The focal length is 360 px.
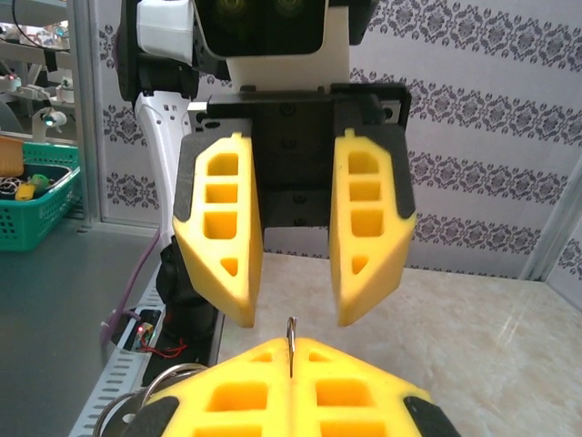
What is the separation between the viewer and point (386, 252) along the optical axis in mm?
108

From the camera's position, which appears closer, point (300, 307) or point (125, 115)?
point (300, 307)

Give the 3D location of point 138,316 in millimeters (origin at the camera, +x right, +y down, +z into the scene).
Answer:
(-216, 133, 505)

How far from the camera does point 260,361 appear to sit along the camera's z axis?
78mm

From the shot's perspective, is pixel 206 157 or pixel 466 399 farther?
pixel 466 399

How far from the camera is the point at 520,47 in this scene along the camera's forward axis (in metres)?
0.67

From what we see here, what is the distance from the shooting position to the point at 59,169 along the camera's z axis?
0.69 meters

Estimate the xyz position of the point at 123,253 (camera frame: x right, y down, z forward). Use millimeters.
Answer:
(-303, 56, 642)

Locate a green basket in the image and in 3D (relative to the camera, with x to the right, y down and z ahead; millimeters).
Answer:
[36, 205], at (-389, -26, 542)

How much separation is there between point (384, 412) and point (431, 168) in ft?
2.52

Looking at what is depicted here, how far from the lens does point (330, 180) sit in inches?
6.58

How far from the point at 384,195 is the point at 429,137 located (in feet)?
2.24

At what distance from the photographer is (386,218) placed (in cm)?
11.4

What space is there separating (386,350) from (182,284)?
31.4 centimetres

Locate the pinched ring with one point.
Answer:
(291, 335)

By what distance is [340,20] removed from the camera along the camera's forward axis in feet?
0.43

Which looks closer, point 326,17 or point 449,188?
point 326,17

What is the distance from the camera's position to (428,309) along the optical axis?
25.39 inches

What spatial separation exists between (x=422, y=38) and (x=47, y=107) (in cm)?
101.4
